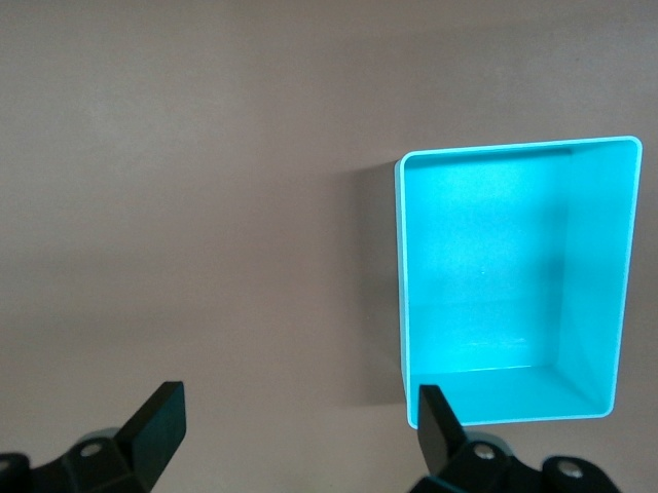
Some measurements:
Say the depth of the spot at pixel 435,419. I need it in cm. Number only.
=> 12.3
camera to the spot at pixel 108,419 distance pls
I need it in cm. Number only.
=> 58.1
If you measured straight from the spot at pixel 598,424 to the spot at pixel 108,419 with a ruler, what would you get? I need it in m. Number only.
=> 0.725
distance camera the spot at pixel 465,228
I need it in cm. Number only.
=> 51.4
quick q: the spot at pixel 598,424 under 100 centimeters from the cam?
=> Yes
